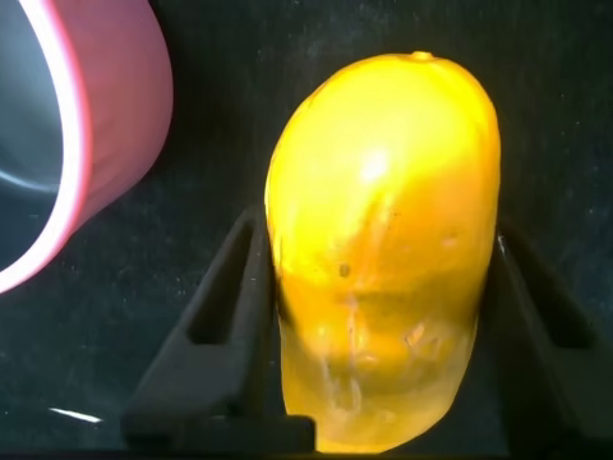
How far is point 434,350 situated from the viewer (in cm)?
10.3

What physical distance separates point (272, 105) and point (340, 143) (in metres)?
0.037

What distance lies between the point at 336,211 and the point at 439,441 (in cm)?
13.2

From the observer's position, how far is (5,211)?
127 millimetres

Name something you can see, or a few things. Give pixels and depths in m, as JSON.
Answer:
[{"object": "long yellow fruit", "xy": [376, 256], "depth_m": 0.090}]

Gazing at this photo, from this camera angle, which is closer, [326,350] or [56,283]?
[326,350]

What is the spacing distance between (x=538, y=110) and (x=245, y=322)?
0.098 metres

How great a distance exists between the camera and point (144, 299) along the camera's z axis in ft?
0.486

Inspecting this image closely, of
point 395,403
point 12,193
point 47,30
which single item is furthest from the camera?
point 12,193

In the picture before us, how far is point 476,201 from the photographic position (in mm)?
91

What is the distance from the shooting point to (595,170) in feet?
0.389

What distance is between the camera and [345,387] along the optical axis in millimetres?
107

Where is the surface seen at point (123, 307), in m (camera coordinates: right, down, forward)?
(-0.064, 0.027, 0.150)

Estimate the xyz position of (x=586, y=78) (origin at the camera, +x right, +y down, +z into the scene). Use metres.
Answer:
(0.078, -0.042, 0.108)

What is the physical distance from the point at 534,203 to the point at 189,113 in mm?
108

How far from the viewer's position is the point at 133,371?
162 mm

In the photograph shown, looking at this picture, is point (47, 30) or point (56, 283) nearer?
point (47, 30)

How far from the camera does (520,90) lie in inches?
4.39
